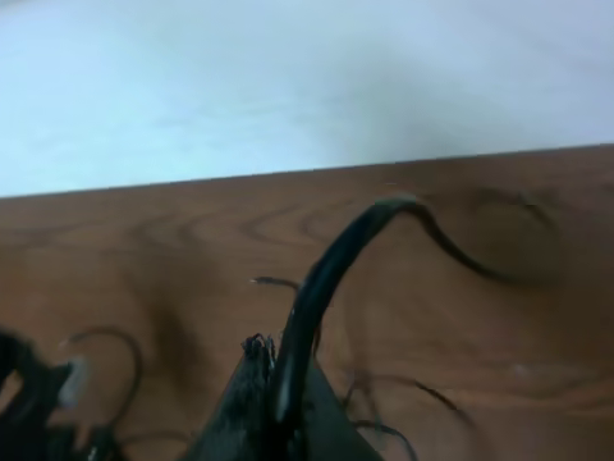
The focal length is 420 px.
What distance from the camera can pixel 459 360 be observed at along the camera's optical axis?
506mm

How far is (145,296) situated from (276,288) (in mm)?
212

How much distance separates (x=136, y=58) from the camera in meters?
0.50

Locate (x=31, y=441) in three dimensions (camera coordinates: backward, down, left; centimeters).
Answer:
(-32.4, 17.6, 23.0)

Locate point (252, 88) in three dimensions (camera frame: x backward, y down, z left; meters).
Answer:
(-0.542, -0.187, 0.073)

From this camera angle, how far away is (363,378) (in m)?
0.51

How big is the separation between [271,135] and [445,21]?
27.0 cm

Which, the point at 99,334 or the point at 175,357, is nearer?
the point at 175,357

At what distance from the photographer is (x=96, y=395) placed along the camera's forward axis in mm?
560

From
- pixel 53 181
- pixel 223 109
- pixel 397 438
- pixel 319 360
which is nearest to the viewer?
pixel 397 438

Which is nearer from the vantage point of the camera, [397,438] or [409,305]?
[397,438]

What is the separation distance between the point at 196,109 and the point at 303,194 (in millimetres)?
210

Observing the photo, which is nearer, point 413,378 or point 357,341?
point 413,378

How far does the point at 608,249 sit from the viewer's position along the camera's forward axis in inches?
21.29

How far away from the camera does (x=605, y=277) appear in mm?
524

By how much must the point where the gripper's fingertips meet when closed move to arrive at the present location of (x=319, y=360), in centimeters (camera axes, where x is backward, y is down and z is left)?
(-43.9, 13.1, -2.3)

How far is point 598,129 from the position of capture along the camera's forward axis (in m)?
0.58

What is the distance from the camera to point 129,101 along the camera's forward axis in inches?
22.30

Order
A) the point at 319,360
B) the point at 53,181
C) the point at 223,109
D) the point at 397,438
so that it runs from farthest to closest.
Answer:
the point at 53,181
the point at 223,109
the point at 319,360
the point at 397,438

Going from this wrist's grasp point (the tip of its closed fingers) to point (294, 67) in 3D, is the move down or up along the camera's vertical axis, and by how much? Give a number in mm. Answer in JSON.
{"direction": "up", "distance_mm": 236}

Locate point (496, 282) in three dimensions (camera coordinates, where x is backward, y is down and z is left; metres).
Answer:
(-0.544, 0.065, -0.237)

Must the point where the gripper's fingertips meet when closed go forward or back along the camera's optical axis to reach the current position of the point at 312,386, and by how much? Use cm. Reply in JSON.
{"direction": "back", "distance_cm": 2.3}

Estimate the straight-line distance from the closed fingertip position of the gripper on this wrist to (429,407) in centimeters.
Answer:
45.1

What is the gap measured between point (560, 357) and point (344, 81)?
40.8 centimetres

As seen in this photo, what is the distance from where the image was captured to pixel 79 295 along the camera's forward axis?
2.126 feet

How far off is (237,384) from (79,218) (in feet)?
2.56

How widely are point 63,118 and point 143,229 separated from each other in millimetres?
214
